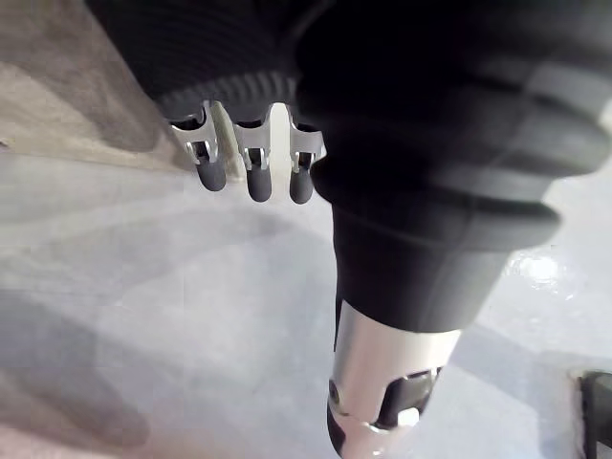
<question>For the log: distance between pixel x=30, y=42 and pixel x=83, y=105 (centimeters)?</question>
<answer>Just about 2.6 centimeters.</answer>
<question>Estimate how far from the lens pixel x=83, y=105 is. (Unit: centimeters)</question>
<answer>Close to 12.2 centimeters.</answer>
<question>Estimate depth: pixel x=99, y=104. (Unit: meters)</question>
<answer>Roughly 0.121 meters from the viewpoint.</answer>
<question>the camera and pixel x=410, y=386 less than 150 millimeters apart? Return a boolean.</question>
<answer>True</answer>
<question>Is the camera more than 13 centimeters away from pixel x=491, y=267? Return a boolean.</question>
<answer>False</answer>
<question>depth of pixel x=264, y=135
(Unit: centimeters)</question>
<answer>Depth: 13.6 centimeters.</answer>
